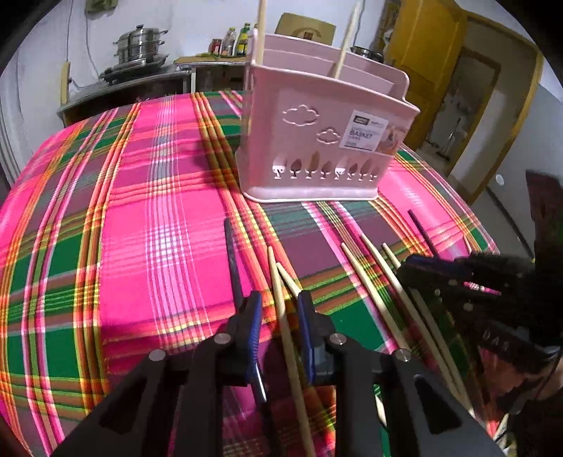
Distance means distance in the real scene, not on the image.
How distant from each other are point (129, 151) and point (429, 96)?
208.1 centimetres

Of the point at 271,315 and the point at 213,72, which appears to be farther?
the point at 213,72

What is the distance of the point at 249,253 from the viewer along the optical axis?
147mm

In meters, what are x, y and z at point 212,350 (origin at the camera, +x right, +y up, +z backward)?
(-0.025, -0.041, -0.071)

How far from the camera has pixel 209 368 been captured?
62 millimetres

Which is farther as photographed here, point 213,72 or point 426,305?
point 213,72

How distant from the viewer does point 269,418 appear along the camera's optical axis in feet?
0.28

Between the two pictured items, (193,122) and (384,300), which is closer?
(384,300)

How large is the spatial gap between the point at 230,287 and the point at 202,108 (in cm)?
33.0

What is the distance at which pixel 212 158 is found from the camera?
21.2 centimetres

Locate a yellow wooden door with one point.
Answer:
[425, 63]

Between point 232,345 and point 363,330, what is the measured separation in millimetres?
90

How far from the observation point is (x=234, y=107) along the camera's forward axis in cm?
32.6

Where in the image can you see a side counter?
(140, 84)

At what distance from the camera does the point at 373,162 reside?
178 mm

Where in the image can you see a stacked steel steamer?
(140, 44)

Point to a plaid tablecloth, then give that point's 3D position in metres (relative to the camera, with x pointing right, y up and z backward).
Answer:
(140, 211), at (-0.115, 0.025, -0.153)

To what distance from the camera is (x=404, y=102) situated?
5.89 inches

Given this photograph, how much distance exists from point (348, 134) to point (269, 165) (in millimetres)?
67

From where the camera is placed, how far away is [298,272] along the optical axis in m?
0.14

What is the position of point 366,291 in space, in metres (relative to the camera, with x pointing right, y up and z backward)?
(0.064, -0.036, -0.144)
